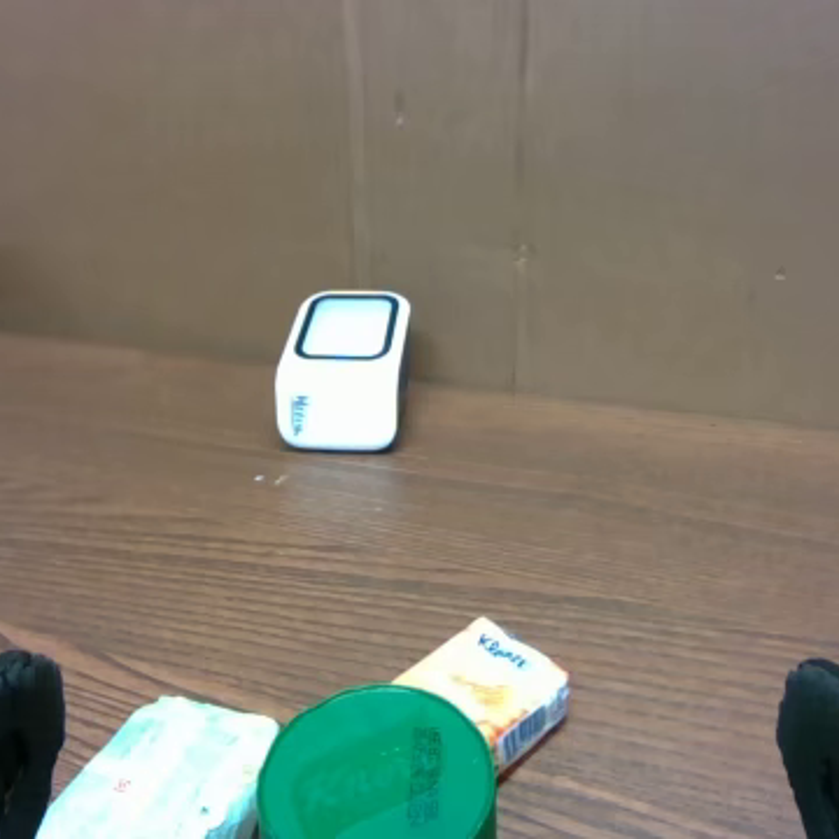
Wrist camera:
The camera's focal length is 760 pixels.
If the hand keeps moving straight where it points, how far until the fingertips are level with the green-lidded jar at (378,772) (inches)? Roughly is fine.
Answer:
3 inches
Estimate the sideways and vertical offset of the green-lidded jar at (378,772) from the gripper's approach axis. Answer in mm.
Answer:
left: 12 millimetres; down: 103 millimetres
